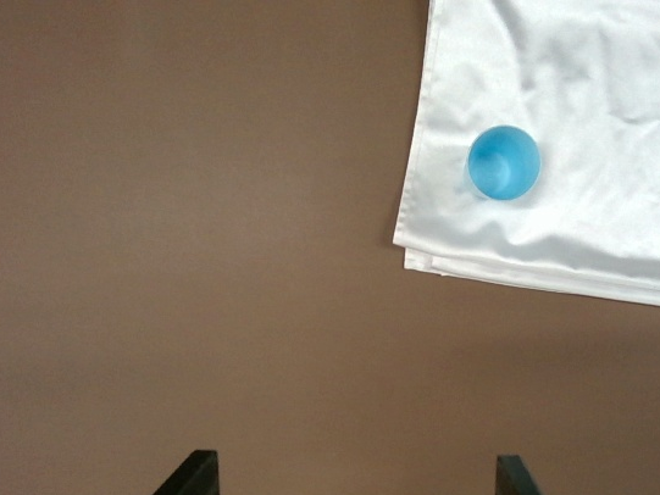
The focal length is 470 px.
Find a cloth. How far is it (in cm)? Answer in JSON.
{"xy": [628, 146], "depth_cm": 55.3}
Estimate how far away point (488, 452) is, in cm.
60.5
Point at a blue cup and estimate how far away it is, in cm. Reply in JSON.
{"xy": [505, 162], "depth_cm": 47.9}
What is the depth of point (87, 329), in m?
0.598
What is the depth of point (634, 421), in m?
0.594
